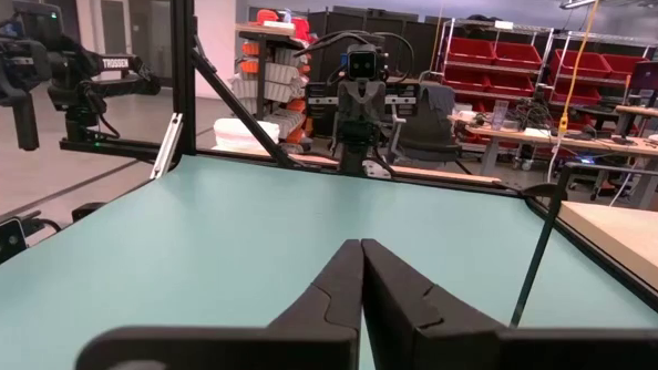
Question: Which one is less deep in the scene, the spot at pixel x=389, y=185 or the spot at pixel x=209, y=33? Format: JSON
Answer: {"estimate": "spot at pixel x=389, y=185"}

Question: how far between the spot at pixel x=441, y=145 and the spot at pixel x=361, y=173
Answer in centimetres. Format: JSON
Answer: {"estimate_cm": 261.1}

Question: What's the depth of the spot at pixel x=538, y=196 in this frame? Answer in centimetres. Format: JSON
Answer: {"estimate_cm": 74.8}

